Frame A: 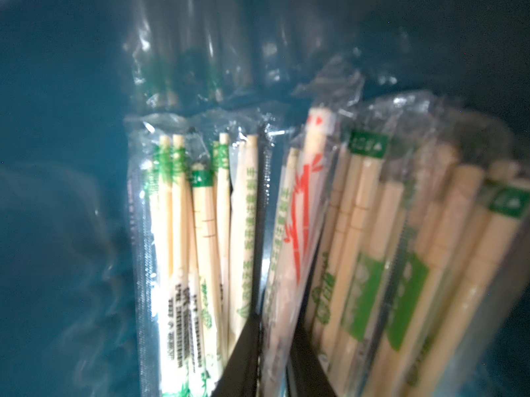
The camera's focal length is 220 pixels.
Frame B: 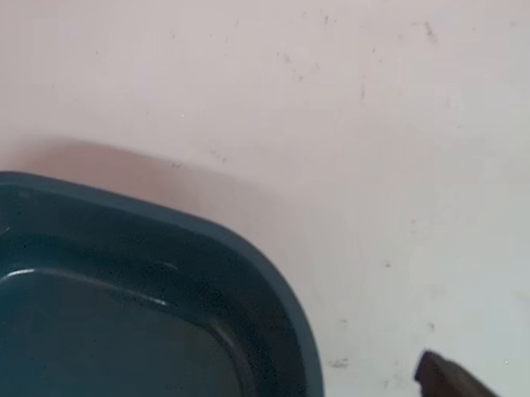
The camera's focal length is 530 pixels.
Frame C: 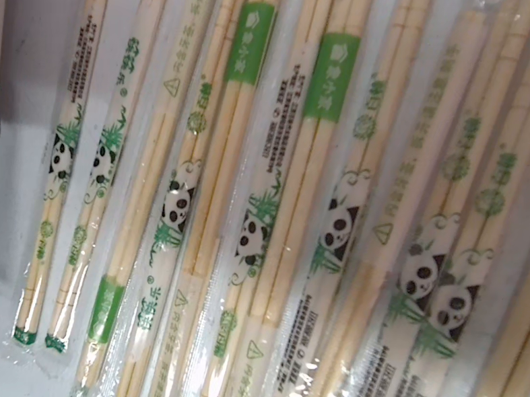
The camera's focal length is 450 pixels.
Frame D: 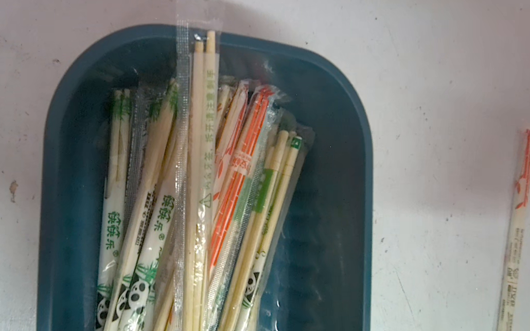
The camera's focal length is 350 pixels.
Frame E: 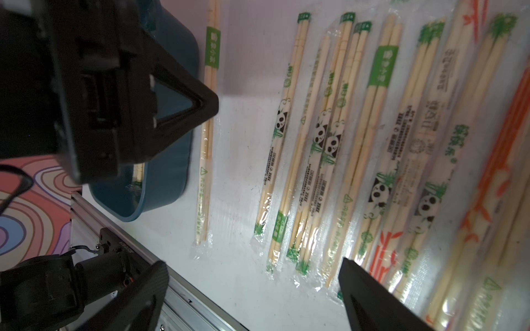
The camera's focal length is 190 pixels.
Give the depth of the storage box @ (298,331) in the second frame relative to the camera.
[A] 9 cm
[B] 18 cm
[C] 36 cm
[B] 18 cm

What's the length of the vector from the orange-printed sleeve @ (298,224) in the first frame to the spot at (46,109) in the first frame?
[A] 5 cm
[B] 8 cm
[B] 8 cm

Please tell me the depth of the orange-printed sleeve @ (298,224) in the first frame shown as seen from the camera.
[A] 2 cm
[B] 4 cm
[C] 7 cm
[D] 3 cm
[C] 7 cm

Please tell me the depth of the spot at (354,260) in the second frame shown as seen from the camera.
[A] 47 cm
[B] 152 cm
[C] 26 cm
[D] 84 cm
[C] 26 cm

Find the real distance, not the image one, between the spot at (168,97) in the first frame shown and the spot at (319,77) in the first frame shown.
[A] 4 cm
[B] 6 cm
[B] 6 cm

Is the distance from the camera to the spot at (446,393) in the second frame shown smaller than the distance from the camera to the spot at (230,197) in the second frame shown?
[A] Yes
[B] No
[A] Yes

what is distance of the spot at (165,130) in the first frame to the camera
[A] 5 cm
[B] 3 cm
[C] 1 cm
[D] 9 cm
[D] 9 cm

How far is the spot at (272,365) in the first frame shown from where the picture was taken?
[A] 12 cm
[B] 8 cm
[B] 8 cm

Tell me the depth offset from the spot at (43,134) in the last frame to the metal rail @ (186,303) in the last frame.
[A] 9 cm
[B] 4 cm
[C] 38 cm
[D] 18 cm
[D] 18 cm

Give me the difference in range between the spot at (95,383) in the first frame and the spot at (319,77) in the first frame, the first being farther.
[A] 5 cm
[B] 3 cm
[B] 3 cm

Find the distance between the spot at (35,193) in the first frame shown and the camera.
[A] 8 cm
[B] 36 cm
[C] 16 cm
[A] 8 cm

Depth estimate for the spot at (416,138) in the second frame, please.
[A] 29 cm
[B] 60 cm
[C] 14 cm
[A] 29 cm

